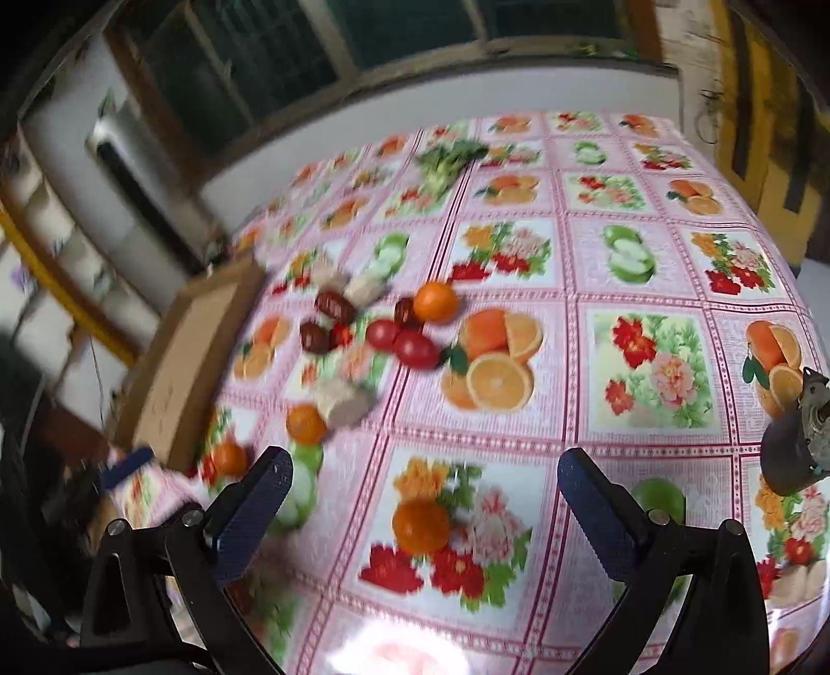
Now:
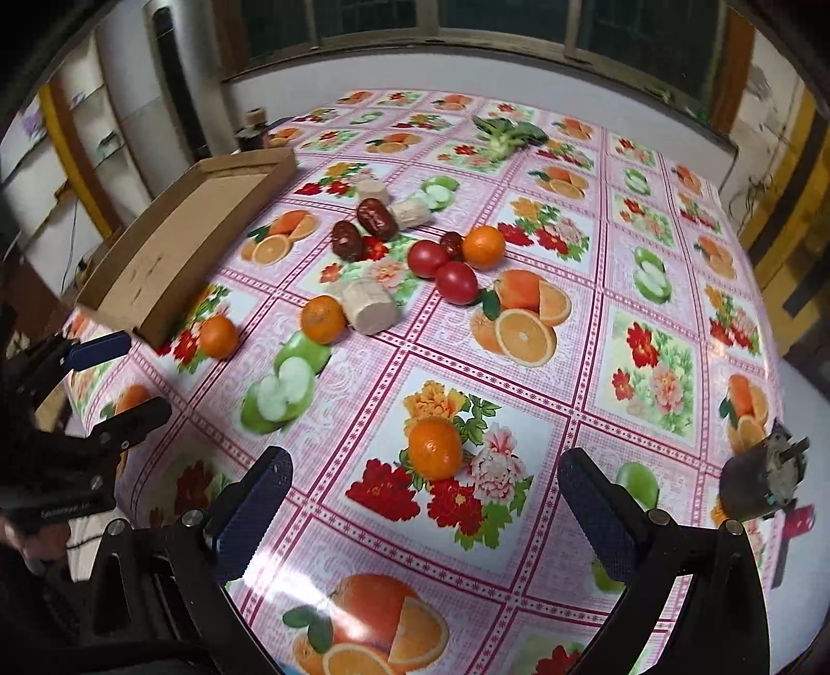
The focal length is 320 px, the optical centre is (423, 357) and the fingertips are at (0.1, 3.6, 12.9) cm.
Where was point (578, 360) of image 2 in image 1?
[561, 387]
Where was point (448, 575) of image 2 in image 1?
[460, 637]
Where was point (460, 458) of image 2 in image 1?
[449, 530]
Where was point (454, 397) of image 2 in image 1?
[438, 469]
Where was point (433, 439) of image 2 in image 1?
[410, 523]
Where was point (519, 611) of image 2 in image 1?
[537, 661]
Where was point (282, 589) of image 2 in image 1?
[321, 662]
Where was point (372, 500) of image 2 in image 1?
[381, 579]
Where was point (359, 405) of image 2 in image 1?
[355, 497]
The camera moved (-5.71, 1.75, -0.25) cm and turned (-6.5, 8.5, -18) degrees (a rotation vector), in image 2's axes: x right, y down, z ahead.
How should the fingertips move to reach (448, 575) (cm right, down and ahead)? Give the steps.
Match in image 1: (460, 637)
Lens distortion: too large to triangulate
Depth by eye: about 13.8 cm
Right of the camera: about 1.3 cm
Down from the camera: about 11.3 cm
Offset = (right, down, depth) - fingertips = (1.3, 11.3, 13.8) - (0.1, 3.6, 12.9) = (1.2, 7.7, 0.9) cm
Would closing now pinch that exact spot? no
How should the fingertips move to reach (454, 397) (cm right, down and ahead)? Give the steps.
Match in image 1: (438, 469)
Lens distortion: small
With the camera's turn undone = (438, 469) rotated by (6.5, -8.5, 18) degrees = (362, 423)
Parallax in x = 362 - 454 = -92 px
Pixels from centre = 362 - 423 = -61 px
Depth = (focal length * move right - pixels from centre * move ahead) / parallax = (320 * (-5.71) - (-61) * (-0.25)) / (-92) = (-1827.2 - 15.25) / (-92) = -1842.45 / (-92) = 20.0 cm
Right of the camera = (x - centre x) * depth / focal length = (454 - 423) * 20.0 / 320 = 1.9 cm
Down from the camera = (y - centre y) * depth / focal length = (397 - 357) * 20.0 / 320 = 2.5 cm
Offset = (right, down, depth) - fingertips = (1.9, 2.5, 20.0) - (0.1, 3.6, 12.9) = (1.8, -1.1, 7.1) cm
Would closing now pinch that exact spot? no
